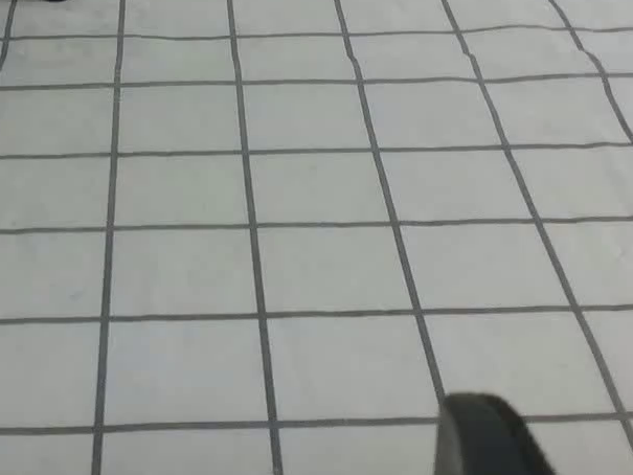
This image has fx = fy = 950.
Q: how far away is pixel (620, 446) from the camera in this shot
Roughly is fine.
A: Pixel (620, 446) sits about 27 cm away.
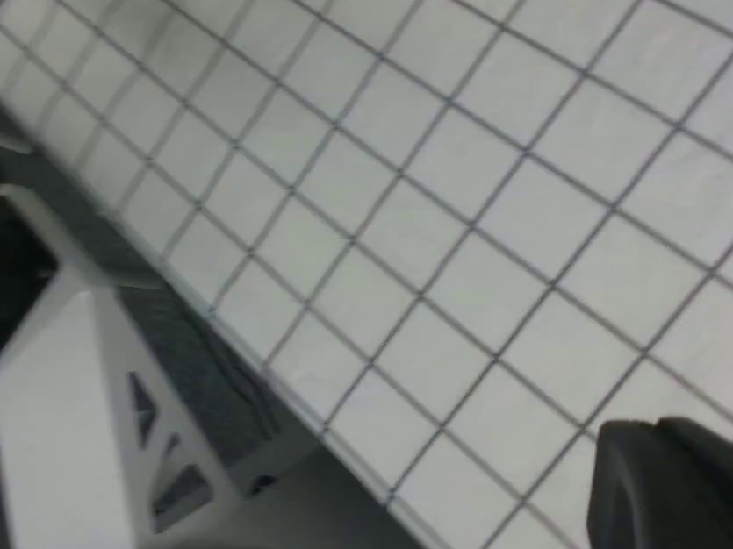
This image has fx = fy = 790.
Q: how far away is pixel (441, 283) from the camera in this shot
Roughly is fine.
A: Pixel (441, 283) sits about 39 cm away.
